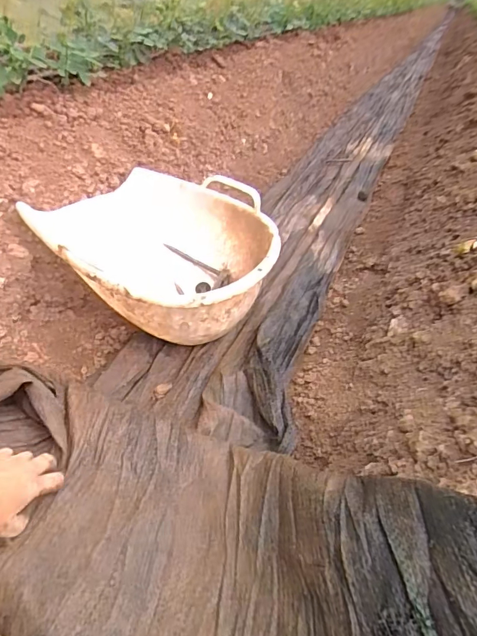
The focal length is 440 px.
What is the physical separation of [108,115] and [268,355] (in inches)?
29.24

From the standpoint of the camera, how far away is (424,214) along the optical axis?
3.767ft

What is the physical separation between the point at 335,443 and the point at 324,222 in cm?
82.0

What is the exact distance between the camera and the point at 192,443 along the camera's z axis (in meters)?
0.61

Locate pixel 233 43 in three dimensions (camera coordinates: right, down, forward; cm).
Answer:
(-2.2, -117.8, 189.6)

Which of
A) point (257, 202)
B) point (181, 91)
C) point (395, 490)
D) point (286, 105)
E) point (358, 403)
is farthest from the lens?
point (286, 105)

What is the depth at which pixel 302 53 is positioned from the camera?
254.8cm

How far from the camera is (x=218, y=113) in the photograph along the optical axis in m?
1.50

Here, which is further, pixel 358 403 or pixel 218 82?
pixel 218 82

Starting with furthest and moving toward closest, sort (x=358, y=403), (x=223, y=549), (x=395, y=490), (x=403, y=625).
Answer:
(x=358, y=403) → (x=223, y=549) → (x=395, y=490) → (x=403, y=625)

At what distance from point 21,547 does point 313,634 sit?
320 millimetres

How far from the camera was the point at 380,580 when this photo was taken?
1.139 ft

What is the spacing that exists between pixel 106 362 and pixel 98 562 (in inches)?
14.23

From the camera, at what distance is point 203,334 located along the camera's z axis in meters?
0.75

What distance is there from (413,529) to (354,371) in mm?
396

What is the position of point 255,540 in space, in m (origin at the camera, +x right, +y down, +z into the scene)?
(0.018, 0.241, 0.477)

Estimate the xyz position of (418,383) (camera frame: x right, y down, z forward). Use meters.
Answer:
(0.257, 0.093, 0.630)

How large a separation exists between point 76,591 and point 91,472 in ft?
0.51

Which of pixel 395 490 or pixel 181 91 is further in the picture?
pixel 181 91

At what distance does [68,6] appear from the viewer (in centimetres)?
159.0

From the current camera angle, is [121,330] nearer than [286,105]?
Yes

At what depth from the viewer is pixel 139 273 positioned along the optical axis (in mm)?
886

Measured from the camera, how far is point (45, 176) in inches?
34.55
